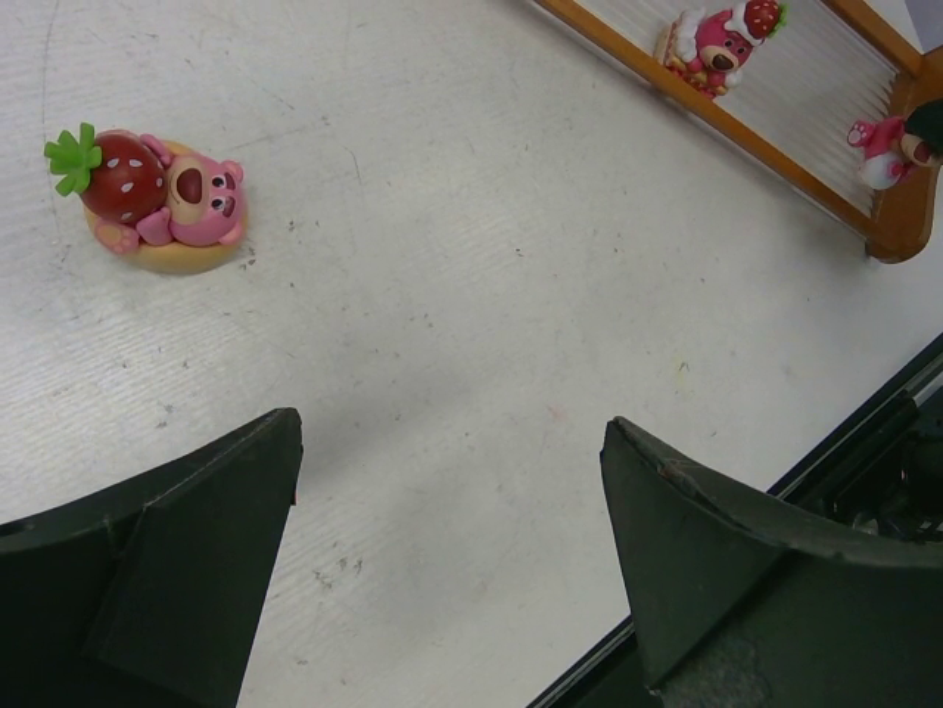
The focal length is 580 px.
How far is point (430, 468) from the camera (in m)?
0.291
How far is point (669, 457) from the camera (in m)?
0.111
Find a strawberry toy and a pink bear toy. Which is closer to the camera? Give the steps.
Strawberry toy: at (109, 168), depth ≈ 19.7 cm
Pink bear toy: at (204, 210), depth ≈ 22.6 cm
Compare the depths: 19.7 < 22.6
Answer: strawberry toy
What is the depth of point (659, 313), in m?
0.364
